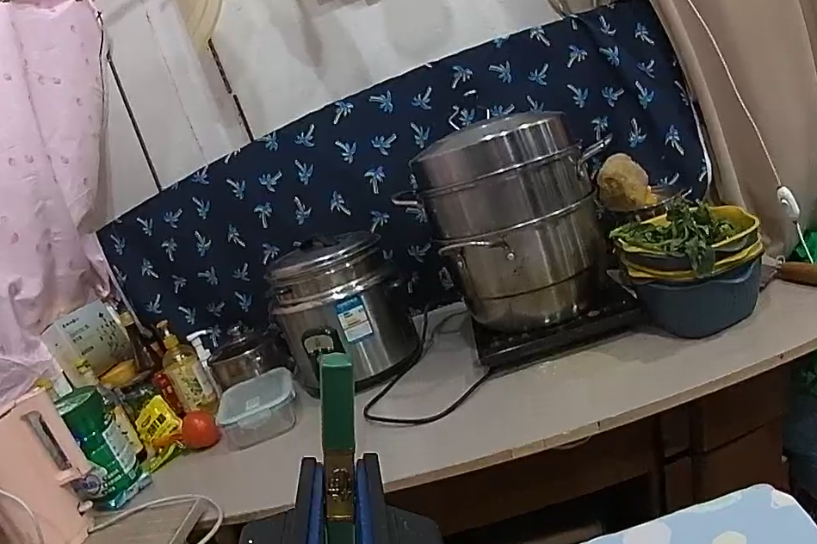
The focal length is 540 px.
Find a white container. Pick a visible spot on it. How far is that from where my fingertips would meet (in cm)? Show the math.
Where the fingertips would meet: at (346, 490), depth ≈ 12.9 cm
White container: at (259, 408), depth ≈ 91.2 cm
Forward = object depth - fingertip depth = 91.2 - 12.9 = 78.3 cm
Right of the fingertips ≈ -14.4 cm
Down from the fingertips ≈ 7.5 cm
Distance = sqrt(forward^2 + right^2 + down^2) = sqrt(78.3^2 + (-14.4)^2 + 7.5^2) = 80.0 cm
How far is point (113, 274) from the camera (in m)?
1.32
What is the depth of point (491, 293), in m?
0.82
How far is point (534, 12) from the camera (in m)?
1.03
